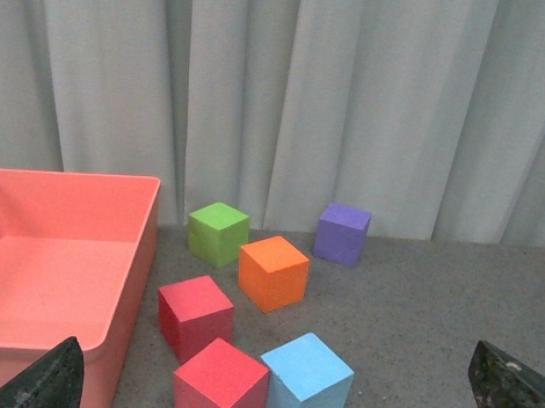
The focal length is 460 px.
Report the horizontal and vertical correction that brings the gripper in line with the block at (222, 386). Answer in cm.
left: 1.7 centimeters / down: 20.8 centimeters
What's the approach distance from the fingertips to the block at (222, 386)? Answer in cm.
20.6 centimeters
